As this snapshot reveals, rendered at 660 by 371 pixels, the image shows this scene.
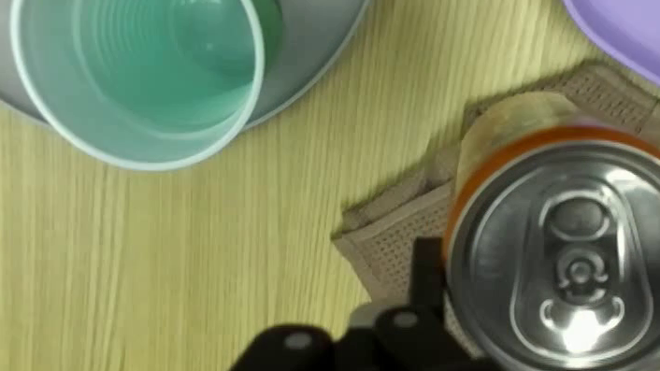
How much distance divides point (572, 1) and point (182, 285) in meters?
0.278

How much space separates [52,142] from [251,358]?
33.9 centimetres

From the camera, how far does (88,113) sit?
280 mm

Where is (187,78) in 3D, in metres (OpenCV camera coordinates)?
(-0.068, -0.052, 0.352)

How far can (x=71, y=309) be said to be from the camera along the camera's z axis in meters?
0.448

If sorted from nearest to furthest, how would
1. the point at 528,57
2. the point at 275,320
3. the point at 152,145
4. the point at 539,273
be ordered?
the point at 539,273 < the point at 152,145 < the point at 528,57 < the point at 275,320

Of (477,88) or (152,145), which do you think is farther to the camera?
(477,88)

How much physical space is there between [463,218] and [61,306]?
36.7 centimetres

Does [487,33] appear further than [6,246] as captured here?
No

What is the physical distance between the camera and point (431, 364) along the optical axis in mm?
104

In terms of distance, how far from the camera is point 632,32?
35.1 centimetres

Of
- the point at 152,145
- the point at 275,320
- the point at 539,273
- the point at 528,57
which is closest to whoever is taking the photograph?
the point at 539,273

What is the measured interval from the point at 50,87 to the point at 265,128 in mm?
144

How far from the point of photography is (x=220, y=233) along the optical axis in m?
0.420

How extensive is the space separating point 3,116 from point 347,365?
0.358 m

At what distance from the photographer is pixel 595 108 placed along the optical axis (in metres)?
0.360

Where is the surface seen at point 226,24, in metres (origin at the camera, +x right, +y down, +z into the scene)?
(-0.053, -0.084, 0.377)

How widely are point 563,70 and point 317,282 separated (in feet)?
0.624

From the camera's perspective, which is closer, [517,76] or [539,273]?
[539,273]

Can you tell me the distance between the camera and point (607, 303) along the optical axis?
13.8cm

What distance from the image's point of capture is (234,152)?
0.406m

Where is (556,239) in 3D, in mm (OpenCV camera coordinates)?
(48, 11, 139)

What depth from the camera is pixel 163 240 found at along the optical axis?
0.426 meters
